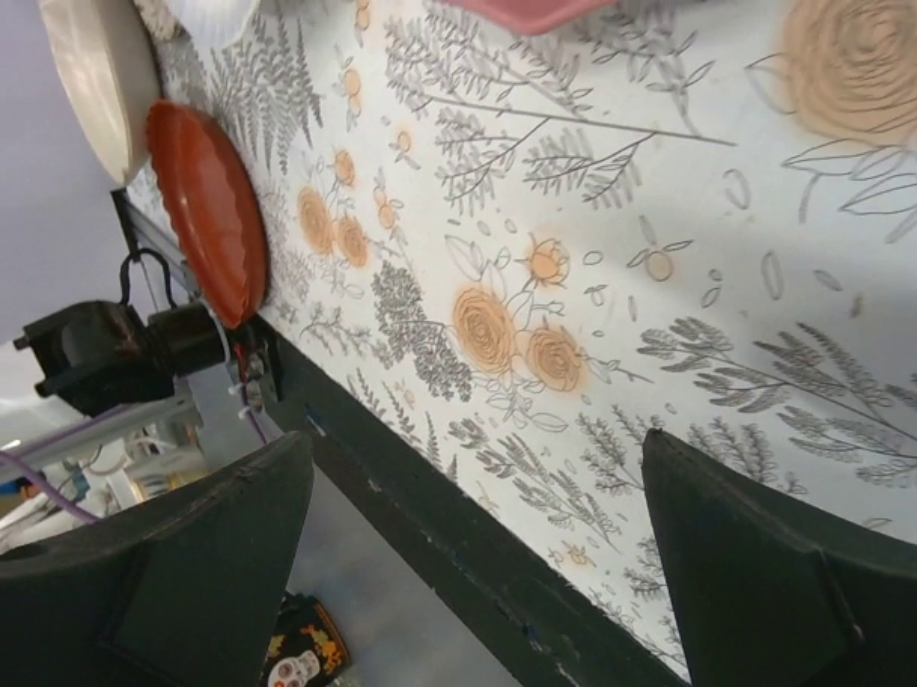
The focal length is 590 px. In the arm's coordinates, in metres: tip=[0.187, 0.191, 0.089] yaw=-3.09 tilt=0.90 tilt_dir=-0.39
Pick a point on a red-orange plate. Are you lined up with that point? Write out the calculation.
Red-orange plate: at (208, 196)
Where the gripper would land if lowered straight down: (658, 347)
Offset right in the picture ≈ -0.412 m
Offset up in the picture ≈ -0.025 m (measured parallel to the ground, though from here the point appears above the landing spot)
Picture right, in the arm's axes = (cos(yaw), sin(yaw)) = (cos(-3.09), sin(-3.09)) = (-0.999, -0.052)
Picture up, in the arm's axes = (-sin(yaw), cos(yaw)) = (0.052, -0.999)
Move = offset right · picture right + offset up · picture up = -0.412 · (-0.999, -0.052) + (-0.025) · (0.052, -0.999) = (0.410, 0.046) m
Target = tip + move = (0.187, 0.191) + (0.410, 0.046) = (0.597, 0.237) m
Distance to move = √(0.410² + 0.046²) = 0.413 m
Lined up (within 0.02 m)? 0.413 ≥ 0.02, so no
